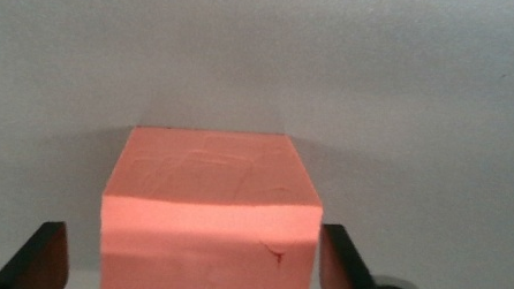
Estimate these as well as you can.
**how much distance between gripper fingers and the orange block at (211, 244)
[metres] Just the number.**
0.046

